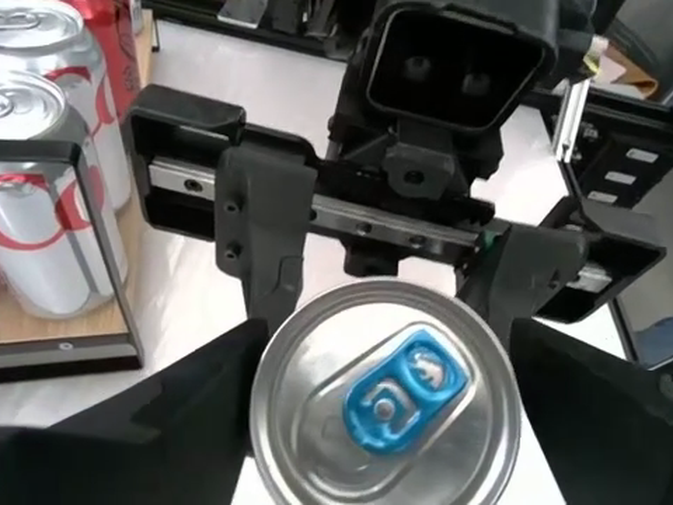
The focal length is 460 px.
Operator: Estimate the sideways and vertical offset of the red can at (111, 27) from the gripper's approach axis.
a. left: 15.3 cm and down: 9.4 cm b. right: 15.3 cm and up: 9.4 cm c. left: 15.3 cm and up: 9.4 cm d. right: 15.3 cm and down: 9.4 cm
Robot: c
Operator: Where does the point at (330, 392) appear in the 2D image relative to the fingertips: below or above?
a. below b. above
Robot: a
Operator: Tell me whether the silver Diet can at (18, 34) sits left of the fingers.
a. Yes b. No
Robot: a
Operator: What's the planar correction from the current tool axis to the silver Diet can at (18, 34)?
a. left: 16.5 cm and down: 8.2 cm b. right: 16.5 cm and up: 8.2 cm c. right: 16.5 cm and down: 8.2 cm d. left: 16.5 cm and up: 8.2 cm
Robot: d
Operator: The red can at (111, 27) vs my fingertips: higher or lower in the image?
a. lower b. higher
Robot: b
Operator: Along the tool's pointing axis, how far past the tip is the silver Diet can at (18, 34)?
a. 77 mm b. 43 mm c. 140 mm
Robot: c
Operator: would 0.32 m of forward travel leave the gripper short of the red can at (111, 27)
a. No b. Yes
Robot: a
